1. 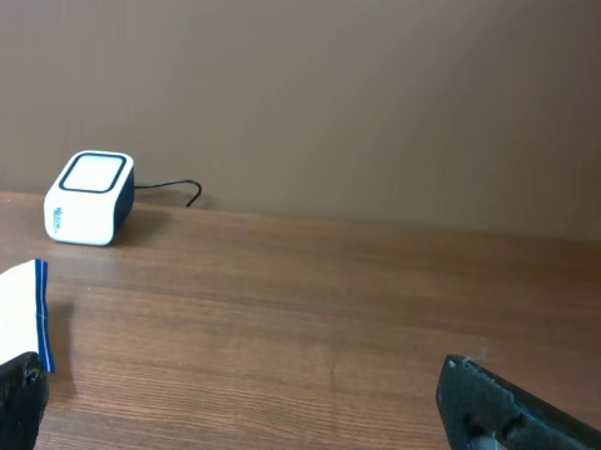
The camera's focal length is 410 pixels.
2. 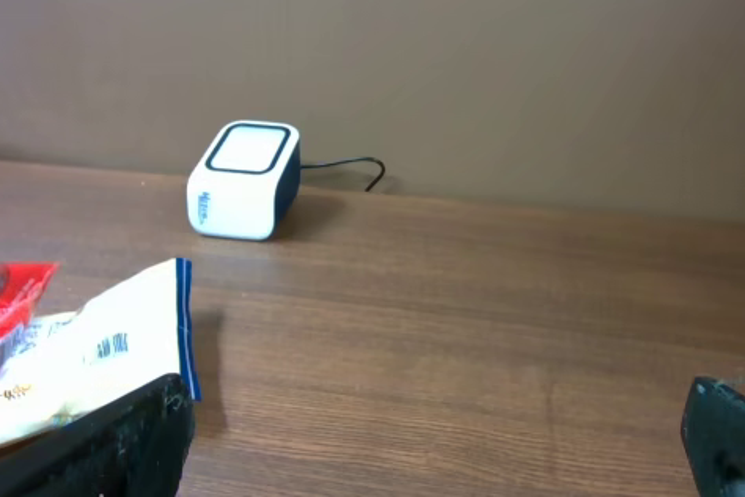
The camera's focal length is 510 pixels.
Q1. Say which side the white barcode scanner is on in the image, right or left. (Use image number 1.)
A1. left

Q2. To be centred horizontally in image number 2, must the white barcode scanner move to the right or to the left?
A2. right

